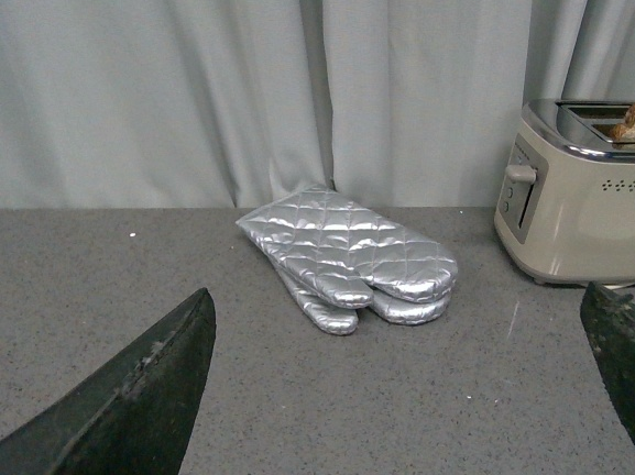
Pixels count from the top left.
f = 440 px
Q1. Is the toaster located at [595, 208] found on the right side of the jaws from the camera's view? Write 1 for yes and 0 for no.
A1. 1

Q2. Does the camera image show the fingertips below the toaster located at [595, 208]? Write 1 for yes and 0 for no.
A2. 1.

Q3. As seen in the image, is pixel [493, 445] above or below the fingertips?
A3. Below.

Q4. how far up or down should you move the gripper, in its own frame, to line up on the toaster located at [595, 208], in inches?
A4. 6.1 inches down.

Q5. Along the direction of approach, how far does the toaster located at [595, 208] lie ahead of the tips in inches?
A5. 12.8 inches.

